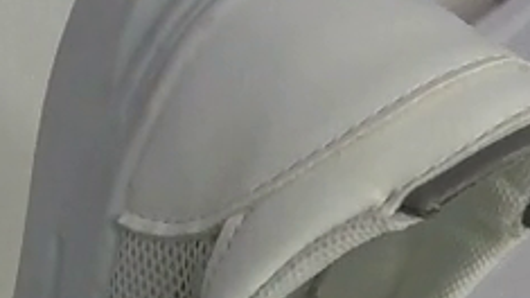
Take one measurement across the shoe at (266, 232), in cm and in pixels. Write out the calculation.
Physical size ~ 9.3 cm
Edge pixels: (34, 159), (464, 294)
Apparent size = sqrt((464 - 34)**2 + (294 - 159)**2) = 451 px
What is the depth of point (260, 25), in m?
0.159
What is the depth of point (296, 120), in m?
0.145
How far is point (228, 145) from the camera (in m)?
0.151
